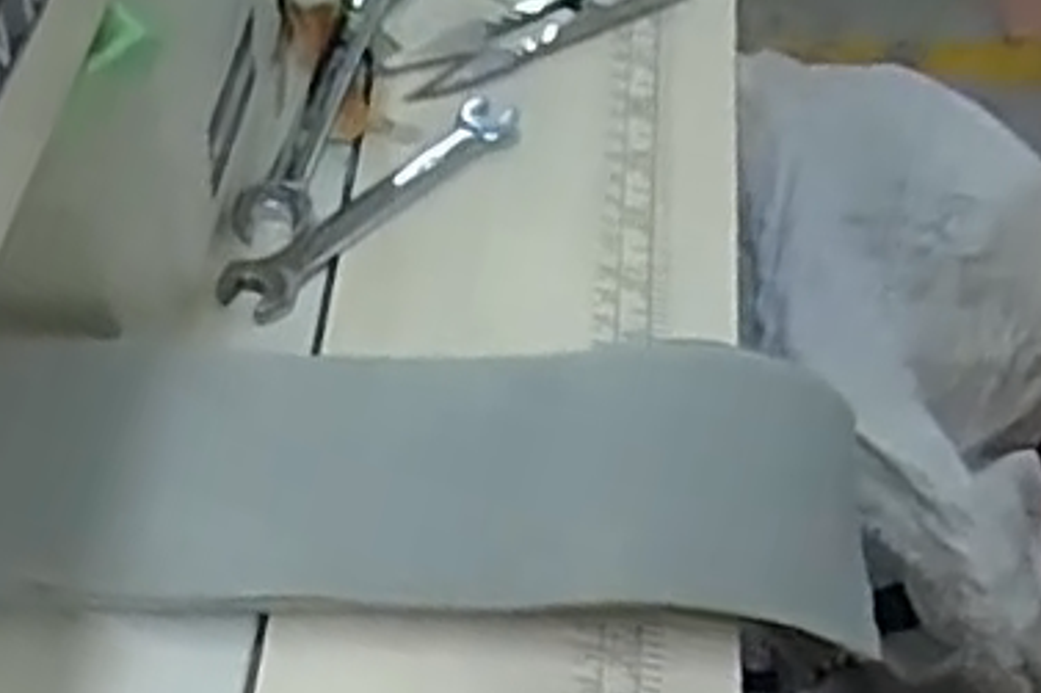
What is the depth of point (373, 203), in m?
0.481
